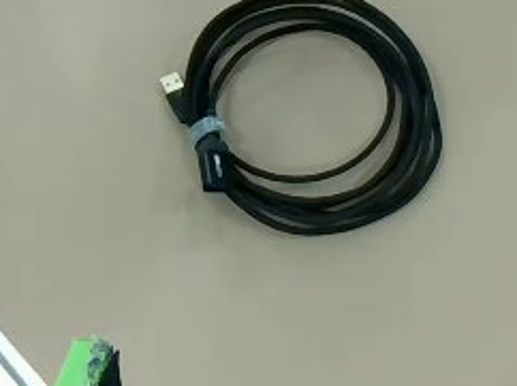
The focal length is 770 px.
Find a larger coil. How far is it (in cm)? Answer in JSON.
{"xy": [310, 109], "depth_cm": 47.5}
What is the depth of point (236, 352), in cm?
42.2
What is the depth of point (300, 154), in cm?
46.4
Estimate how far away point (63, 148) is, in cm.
46.5
